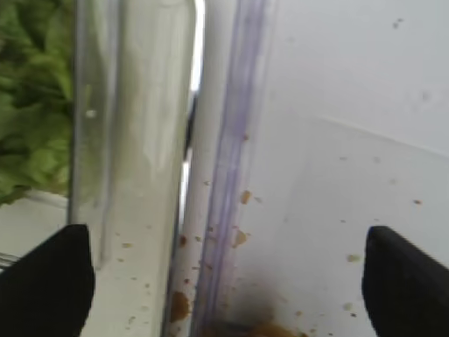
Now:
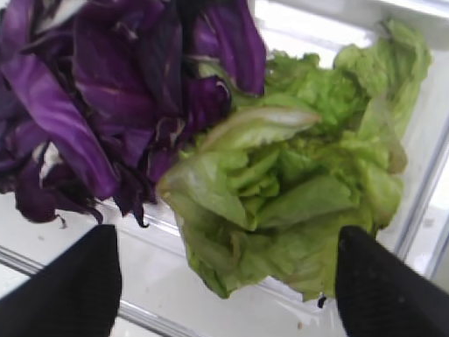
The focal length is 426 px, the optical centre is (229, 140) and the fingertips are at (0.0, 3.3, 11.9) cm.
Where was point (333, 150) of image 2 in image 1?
[29, 67]
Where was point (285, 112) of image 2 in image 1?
out of view
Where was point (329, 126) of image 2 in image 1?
[27, 46]
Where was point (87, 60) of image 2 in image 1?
out of view
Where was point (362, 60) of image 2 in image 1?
out of view
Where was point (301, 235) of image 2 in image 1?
[47, 147]
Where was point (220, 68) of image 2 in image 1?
out of view
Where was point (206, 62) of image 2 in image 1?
out of view
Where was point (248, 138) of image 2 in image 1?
out of view
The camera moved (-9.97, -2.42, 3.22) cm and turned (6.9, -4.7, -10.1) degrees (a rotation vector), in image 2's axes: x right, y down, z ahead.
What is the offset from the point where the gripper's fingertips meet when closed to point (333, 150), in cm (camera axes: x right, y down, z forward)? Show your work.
Same point in image 1: (29, 67)
Lens distortion: small
With the camera's turn undone = (29, 67) rotated by (-6.9, 4.7, 10.1) degrees = (84, 91)
Parallax in x = 84 − 333 = -249 px
Pixels from centre = 84 − 229 = -145 px
Depth = (focal length × move right − pixels from centre × move ahead) / parallax = (426 × (-9.97) − (-145) × 3.22) / (-249) = (-4247.22 − (-466.9)) / (-249) = -3780.32 / (-249) = 15.2 cm
Right of the camera = (x − centre x) × depth / focal length = (333 − 229) × 15.2 / 426 = 3.7 cm
Down from the camera = (y − centre y) × depth / focal length = (150 − 140) × 15.2 / 426 = 0.4 cm
Offset = (right, down, depth) − fingertips = (3.7, 0.4, 15.2) − (0.0, 3.3, 11.9) = (3.7, -2.9, 3.3) cm
If I closed now, would that point be between the fingertips? no
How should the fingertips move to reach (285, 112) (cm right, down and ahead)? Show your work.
Same point in image 1: out of view, so can't triangulate
Depth by eye ≈ 15.3 cm
Right of the camera = (x − centre x) × depth / focal length = (285 − 229) × 15.3 / 426 = 2.0 cm
Down from the camera = (y − centre y) × depth / focal length = (112 − 140) × 15.3 / 426 = -1.0 cm
Offset = (right, down, depth) − fingertips = (2.0, -1.0, 15.3) − (0.0, 3.3, 11.9) = (2.0, -4.3, 3.4) cm
If I closed now, would that point be between the fingertips? no
